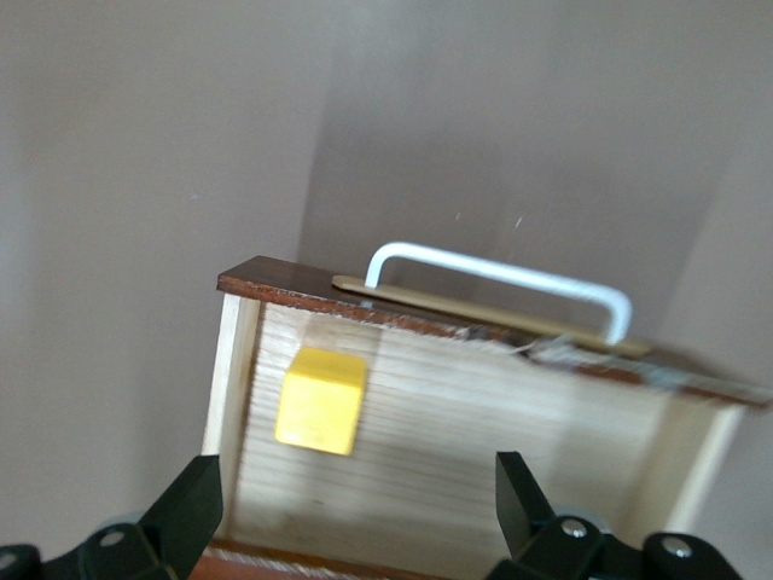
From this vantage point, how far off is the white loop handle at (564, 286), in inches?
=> 13.6 in.
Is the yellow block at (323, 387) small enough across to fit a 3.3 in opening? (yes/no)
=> Yes.
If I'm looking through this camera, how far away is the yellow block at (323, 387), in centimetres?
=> 28.3 cm.
